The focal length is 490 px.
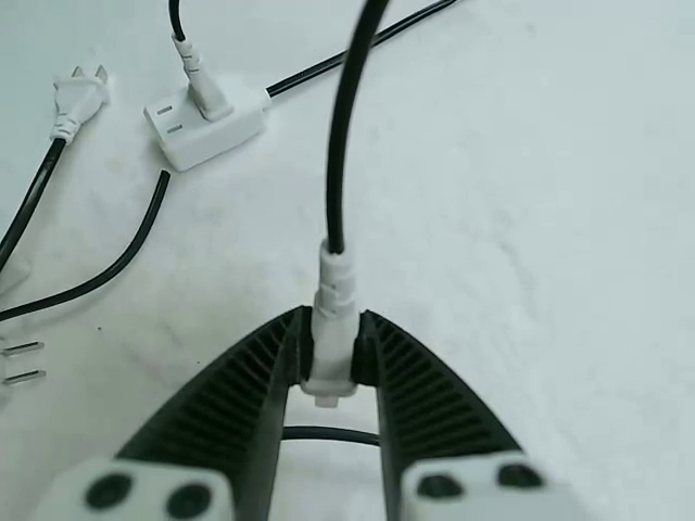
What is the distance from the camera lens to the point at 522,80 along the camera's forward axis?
237 millimetres

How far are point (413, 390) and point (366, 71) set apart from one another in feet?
0.615

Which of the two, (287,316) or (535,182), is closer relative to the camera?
(287,316)

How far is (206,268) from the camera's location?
0.719 feet

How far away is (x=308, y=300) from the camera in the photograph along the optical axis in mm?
211

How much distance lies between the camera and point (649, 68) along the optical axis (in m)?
0.234

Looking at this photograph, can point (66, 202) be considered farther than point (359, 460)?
Yes

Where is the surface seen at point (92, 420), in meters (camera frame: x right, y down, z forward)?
(-0.102, 0.068, 0.202)

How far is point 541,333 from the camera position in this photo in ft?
0.651

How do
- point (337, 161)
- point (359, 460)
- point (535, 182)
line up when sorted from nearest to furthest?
1. point (337, 161)
2. point (359, 460)
3. point (535, 182)

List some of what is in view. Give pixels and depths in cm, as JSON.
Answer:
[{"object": "white plug", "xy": [335, 284], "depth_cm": 11.7}]

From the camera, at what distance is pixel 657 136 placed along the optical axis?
0.729ft

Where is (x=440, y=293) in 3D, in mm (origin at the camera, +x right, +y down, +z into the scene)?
(41, 17, 207)

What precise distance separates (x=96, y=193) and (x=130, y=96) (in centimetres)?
5.5

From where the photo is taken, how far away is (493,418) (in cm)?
9.1

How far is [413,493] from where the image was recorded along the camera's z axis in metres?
0.074

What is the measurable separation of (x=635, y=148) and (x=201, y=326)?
0.679ft

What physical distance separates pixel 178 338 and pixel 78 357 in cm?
4.3
